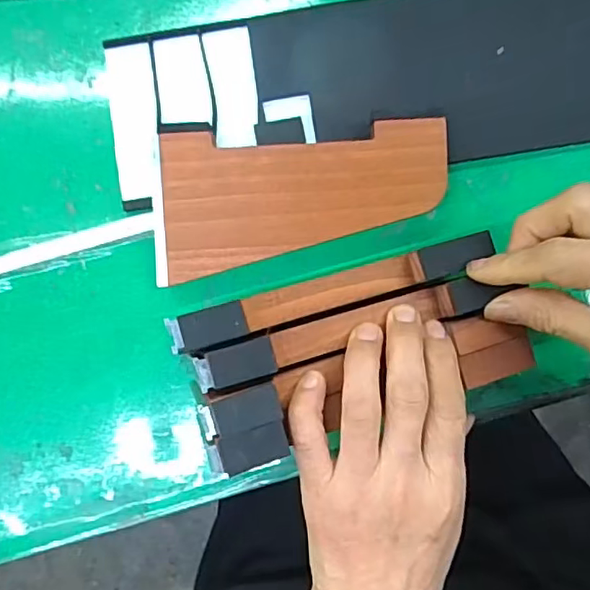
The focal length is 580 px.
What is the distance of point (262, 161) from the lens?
0.992 ft

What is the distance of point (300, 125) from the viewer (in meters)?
0.318

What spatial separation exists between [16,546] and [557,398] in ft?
0.988

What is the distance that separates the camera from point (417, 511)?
0.232 metres

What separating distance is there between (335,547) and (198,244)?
6.32 inches

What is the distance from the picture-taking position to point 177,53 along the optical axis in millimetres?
326

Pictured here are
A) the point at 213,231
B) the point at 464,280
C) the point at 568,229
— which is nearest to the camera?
the point at 568,229

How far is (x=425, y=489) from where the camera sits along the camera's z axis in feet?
0.767

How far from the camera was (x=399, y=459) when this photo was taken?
23.4 centimetres

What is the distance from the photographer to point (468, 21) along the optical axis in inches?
12.63

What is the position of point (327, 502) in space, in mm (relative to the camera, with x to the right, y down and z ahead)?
(14, 85, 238)

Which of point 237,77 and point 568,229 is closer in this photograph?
point 568,229

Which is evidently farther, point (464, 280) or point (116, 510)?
point (116, 510)

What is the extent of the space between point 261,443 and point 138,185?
0.167 meters

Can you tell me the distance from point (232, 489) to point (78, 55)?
0.846 feet

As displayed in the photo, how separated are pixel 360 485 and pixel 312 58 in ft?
0.741

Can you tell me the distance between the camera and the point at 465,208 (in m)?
0.319

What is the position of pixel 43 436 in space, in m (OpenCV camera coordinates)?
(-0.137, 0.077, 0.316)

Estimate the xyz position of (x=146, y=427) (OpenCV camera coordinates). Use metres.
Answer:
(-0.081, 0.072, 0.314)

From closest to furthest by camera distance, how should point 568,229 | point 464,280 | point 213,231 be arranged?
point 568,229 → point 464,280 → point 213,231

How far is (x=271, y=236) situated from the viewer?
304 millimetres

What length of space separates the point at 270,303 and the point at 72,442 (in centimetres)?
14.7

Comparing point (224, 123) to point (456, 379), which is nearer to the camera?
point (456, 379)
